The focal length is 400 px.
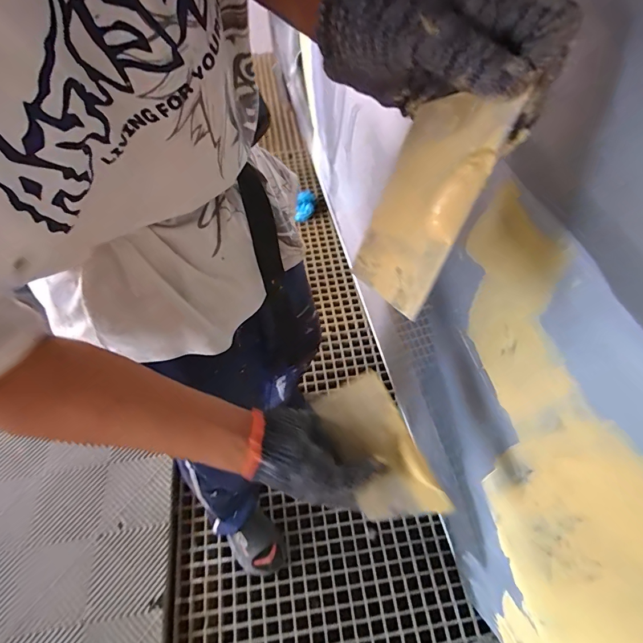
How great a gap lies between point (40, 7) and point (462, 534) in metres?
0.762

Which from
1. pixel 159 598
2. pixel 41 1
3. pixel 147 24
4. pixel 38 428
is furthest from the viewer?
pixel 159 598

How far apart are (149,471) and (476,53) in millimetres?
1250

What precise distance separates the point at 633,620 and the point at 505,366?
19.9cm

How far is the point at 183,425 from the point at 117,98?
0.256 metres

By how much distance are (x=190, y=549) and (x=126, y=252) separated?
96.2 centimetres

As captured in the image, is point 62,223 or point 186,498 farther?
point 186,498

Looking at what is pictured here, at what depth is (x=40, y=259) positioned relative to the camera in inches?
11.93

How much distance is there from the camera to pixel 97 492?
111.0 centimetres

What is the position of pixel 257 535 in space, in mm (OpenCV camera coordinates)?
(-166, 554, 1022)

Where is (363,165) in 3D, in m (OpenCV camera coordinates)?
(0.083, -0.306, 0.774)

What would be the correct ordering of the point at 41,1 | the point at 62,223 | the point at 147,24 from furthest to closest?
the point at 62,223 → the point at 147,24 → the point at 41,1

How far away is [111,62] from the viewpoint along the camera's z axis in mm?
242

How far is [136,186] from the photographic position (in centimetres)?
32.6

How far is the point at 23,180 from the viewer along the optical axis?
0.233m

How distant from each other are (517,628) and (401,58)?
59.2 cm

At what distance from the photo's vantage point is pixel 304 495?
348mm

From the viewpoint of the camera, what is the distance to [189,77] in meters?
0.269

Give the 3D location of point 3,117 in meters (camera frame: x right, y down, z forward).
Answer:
(-0.164, -0.105, 0.204)

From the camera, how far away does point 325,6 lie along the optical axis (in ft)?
0.715

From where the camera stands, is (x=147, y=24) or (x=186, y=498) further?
(x=186, y=498)

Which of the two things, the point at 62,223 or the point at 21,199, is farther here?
the point at 62,223

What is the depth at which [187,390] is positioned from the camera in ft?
1.211
